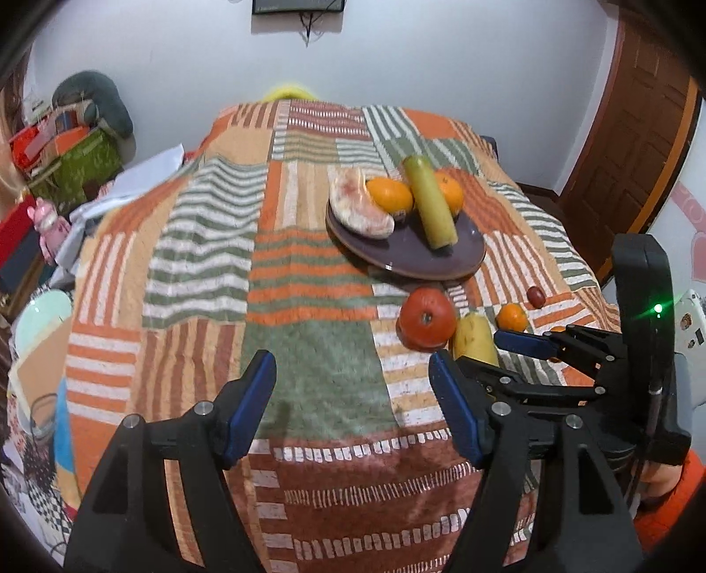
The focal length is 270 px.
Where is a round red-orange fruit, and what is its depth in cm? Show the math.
Location: (427, 315)
Edges: (423, 350), (430, 287)
Span in pixels = √((430 − 423)² + (350 − 287)²) = 63 px
True span ≈ 5.1 cm
Distance from the camera = focal length × true span ÷ span in pixels = 270 × 5.1 ÷ 63 = 21.9 cm
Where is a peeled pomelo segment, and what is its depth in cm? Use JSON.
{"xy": [354, 207], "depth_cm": 28.2}
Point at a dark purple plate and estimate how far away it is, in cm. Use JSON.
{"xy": [405, 253], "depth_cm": 28.8}
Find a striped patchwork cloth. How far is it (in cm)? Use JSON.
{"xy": [221, 265], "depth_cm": 24.1}
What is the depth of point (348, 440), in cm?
15.8
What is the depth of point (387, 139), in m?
0.50
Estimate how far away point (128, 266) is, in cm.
21.1
